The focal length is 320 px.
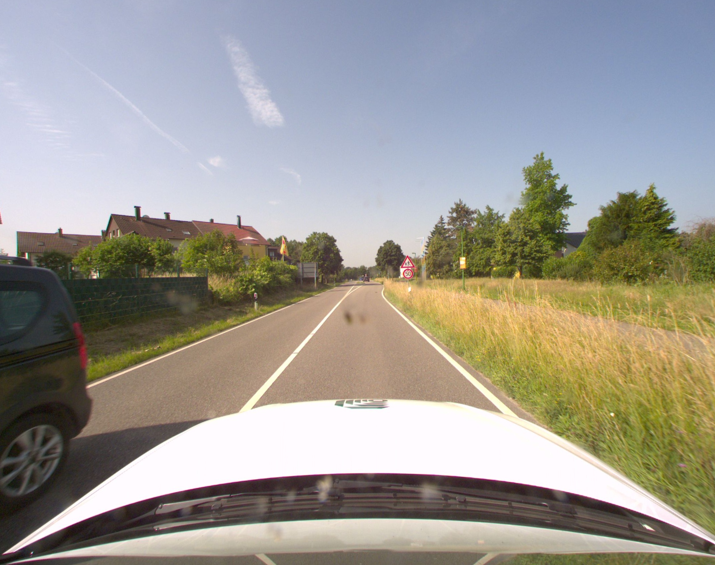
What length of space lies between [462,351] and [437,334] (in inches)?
73.7

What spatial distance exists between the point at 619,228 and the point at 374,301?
28453 mm

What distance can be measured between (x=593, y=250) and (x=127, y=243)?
158ft

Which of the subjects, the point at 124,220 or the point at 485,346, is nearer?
the point at 485,346

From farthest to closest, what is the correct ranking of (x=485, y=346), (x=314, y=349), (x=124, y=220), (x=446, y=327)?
(x=124, y=220), (x=446, y=327), (x=314, y=349), (x=485, y=346)

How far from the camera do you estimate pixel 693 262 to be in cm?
1485

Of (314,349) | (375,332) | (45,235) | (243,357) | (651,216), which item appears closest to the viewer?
(243,357)

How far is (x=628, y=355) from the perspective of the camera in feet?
10.7

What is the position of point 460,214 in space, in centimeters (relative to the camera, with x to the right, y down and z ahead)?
(2044, -1341, 6477)

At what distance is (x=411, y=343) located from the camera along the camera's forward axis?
291 inches

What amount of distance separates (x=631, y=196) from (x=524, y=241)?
38.3 feet

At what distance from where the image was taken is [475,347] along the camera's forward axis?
572cm

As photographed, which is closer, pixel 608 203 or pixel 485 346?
pixel 485 346

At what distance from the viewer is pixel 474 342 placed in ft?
20.6

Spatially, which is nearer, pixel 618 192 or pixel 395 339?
pixel 395 339

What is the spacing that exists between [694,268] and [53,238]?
7943 cm

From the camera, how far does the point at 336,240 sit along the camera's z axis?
6436cm

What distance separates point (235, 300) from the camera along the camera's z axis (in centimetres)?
1795

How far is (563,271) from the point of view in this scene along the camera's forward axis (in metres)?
26.5

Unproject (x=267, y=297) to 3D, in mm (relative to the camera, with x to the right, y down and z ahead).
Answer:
(-6729, 1067, 23789)

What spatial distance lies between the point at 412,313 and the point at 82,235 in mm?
71652

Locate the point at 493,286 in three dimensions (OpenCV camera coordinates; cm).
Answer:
(923, 26, 2213)

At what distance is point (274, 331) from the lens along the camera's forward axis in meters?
9.74
